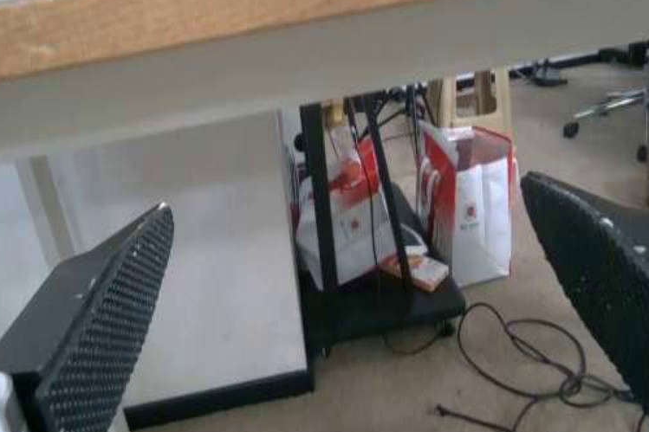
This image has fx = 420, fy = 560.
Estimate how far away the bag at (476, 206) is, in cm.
124.2
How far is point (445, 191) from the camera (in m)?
1.194
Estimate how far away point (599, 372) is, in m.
0.938
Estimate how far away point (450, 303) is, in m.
1.079
